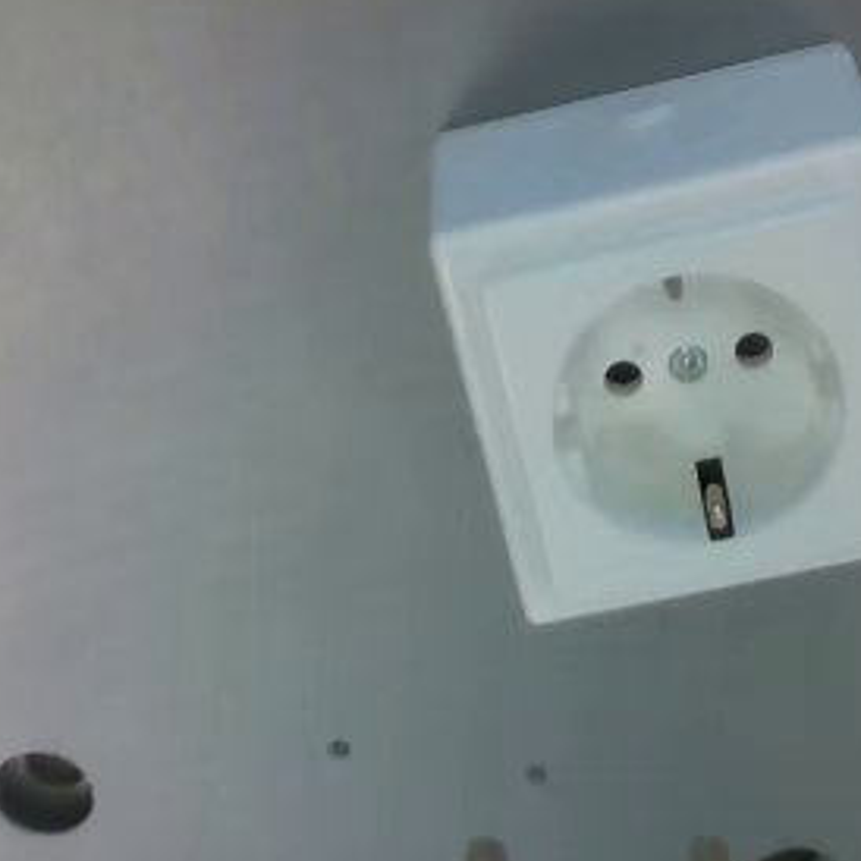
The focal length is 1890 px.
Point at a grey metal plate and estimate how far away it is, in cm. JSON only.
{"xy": [4, 394], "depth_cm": 30.9}
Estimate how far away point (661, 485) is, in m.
0.275
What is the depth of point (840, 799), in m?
0.349
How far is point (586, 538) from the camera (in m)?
0.267
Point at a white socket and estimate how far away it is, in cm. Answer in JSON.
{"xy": [667, 262], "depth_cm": 24.6}
